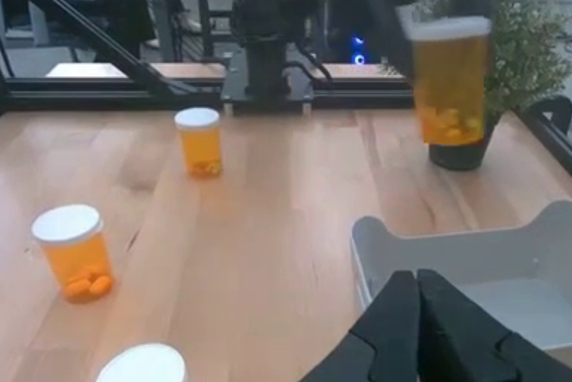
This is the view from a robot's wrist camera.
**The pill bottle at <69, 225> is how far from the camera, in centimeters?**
35.5 cm

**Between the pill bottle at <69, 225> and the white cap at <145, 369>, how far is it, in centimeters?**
15.9 cm

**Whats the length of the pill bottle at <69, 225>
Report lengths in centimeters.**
7.6 cm

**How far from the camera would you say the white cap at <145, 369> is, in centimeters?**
25.9 cm

